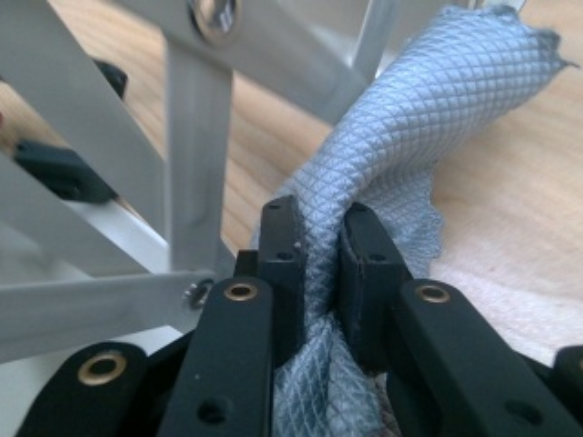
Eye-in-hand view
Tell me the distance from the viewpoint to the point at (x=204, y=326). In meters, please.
0.063 m.
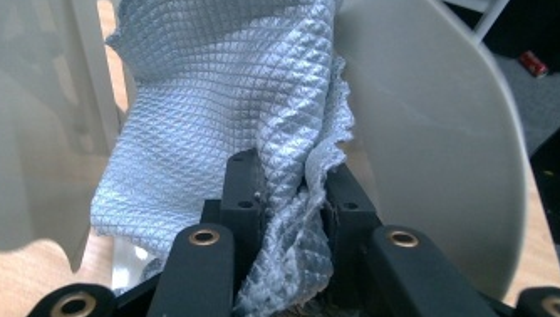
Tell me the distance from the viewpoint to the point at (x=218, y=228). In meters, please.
0.074 m.
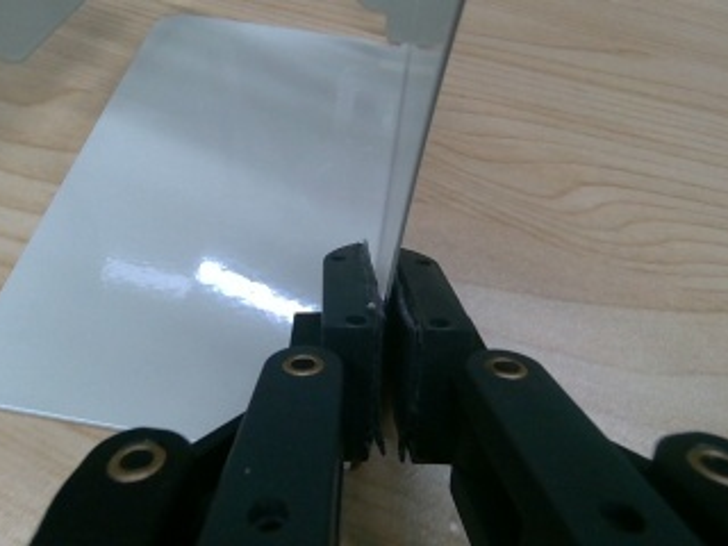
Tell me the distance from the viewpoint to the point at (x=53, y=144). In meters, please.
0.135 m.
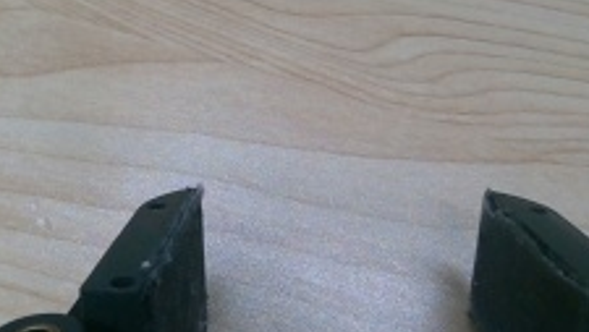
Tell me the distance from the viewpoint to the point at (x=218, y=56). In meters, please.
0.142 m.
